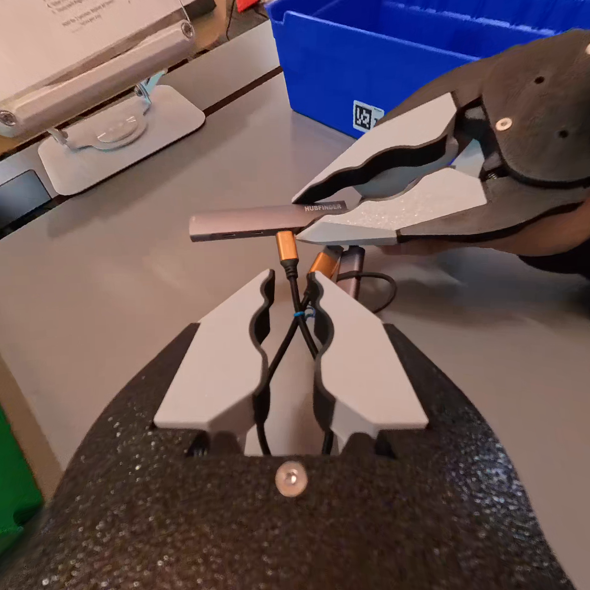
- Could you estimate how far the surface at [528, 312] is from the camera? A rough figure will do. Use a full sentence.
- The distance from the camera to the surface at [528, 312] is 8 inches.
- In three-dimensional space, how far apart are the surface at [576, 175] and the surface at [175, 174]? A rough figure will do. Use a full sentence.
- A straight line from the surface at [576, 175] to the surface at [175, 174] would be 14 inches long.
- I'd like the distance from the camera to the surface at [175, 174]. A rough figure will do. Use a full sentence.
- Seen from the camera, the surface at [175, 174] lies at a depth of 13 inches.
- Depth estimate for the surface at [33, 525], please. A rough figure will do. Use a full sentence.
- The camera is separated from the surface at [33, 525] by 7 inches.
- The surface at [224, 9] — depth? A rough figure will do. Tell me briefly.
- The surface at [224, 9] sits 12 inches from the camera.
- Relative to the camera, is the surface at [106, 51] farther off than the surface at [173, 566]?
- yes
